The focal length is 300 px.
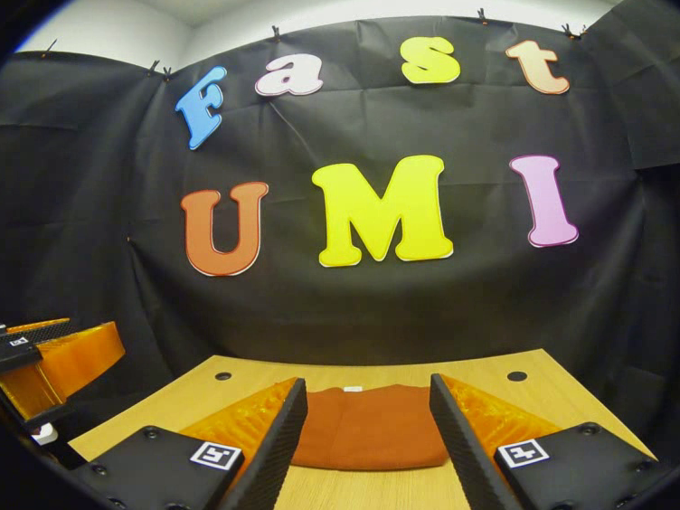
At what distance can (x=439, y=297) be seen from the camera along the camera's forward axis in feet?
2.072

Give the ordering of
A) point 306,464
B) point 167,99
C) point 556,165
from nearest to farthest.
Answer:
point 306,464 → point 556,165 → point 167,99

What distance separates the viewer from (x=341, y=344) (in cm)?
69.6

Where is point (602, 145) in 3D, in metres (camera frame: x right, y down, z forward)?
(0.763, -0.375, 0.526)

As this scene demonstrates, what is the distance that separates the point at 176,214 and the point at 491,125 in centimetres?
90.1

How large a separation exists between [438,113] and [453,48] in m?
0.302

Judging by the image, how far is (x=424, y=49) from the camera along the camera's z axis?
0.615m

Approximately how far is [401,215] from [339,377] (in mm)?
516

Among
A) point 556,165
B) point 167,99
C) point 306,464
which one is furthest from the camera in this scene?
point 167,99

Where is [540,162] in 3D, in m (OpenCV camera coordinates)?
(0.510, -0.275, 0.581)

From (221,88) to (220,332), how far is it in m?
0.812

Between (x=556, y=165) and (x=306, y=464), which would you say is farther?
(x=556, y=165)

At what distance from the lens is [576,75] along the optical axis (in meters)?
0.515

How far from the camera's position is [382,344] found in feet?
2.230

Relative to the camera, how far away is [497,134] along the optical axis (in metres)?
0.599

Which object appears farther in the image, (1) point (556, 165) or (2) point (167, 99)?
(2) point (167, 99)

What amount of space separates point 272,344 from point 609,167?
112.3 centimetres

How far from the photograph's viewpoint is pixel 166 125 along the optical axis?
718 mm

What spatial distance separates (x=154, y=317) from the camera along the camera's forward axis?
83.9cm

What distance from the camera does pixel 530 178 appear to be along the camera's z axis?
588 mm

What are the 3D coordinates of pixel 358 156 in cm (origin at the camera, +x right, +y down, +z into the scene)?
(4.0, -26.4, 65.2)

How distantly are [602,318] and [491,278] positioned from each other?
44.1 centimetres
